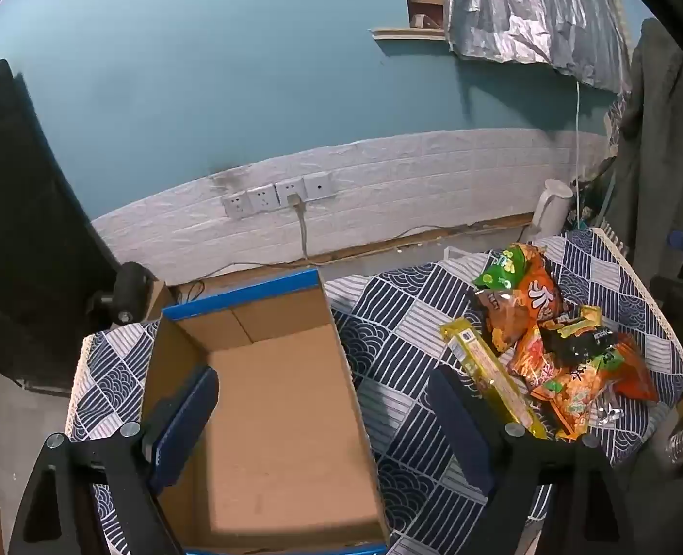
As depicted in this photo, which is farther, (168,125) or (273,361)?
(168,125)

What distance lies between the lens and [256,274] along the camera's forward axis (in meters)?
1.046

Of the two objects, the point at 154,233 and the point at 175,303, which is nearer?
the point at 154,233

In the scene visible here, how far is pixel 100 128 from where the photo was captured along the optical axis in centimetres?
56.1

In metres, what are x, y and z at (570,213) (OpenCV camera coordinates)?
(0.927, -0.261, 0.918)

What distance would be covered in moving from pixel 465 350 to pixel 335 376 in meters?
0.172

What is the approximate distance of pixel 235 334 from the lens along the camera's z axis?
0.405 meters

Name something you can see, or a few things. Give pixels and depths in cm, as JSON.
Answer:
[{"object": "empty cardboard box", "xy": [275, 420], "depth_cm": 33.8}]

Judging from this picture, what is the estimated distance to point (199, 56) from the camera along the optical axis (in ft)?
1.711

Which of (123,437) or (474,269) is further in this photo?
(474,269)

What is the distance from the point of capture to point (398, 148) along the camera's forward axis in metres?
0.811

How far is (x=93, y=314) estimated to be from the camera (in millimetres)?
728

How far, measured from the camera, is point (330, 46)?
1.893 ft

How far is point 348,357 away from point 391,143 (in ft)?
2.156

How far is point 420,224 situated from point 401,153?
28.9cm

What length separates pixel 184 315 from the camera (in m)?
0.362

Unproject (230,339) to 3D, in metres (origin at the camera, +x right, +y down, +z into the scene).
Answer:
(-0.163, 0.091, 0.410)

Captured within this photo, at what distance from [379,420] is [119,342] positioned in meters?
0.474
